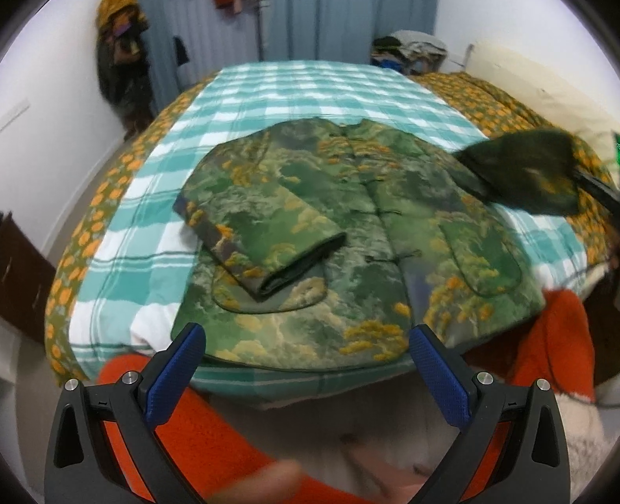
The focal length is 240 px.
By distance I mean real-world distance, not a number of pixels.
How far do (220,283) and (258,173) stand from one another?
0.21 m

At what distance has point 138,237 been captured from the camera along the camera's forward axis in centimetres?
36.4

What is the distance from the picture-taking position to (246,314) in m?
0.25

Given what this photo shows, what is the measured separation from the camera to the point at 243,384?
24.1 centimetres

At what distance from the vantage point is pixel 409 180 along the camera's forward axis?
44.2 cm

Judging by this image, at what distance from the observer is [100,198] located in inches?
16.51

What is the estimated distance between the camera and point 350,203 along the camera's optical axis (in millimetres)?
378

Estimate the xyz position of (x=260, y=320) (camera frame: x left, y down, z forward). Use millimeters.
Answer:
(53, 73, 250)

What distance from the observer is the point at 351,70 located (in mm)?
1234

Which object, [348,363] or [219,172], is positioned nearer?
[348,363]

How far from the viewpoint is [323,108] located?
72.3cm

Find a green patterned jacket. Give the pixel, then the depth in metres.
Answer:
(332, 240), 0.308 metres

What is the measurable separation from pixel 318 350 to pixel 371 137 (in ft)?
1.68

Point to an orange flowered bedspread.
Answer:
[517,114]

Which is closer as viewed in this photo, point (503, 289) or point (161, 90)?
point (503, 289)

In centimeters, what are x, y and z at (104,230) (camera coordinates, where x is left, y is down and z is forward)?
(42.8, -4.7, 37.1)

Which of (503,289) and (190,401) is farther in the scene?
(503,289)

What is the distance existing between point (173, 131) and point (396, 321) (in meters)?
0.81

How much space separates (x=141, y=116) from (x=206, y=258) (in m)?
2.61
